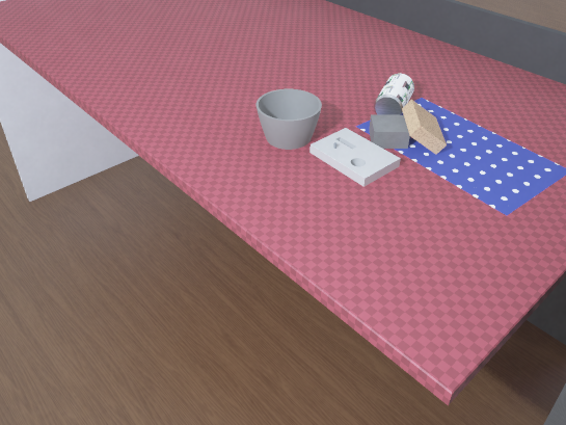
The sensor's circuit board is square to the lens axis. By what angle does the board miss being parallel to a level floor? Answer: 50 deg.
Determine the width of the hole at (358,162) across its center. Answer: 1 inch.
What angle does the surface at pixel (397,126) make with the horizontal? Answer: 0 deg.
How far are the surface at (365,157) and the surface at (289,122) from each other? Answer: 6 inches.
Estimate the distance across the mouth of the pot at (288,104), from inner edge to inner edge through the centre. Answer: 5 inches.
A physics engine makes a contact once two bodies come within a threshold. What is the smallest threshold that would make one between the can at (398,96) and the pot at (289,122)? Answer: 6 inches.
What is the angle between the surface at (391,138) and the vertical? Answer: 0 deg.
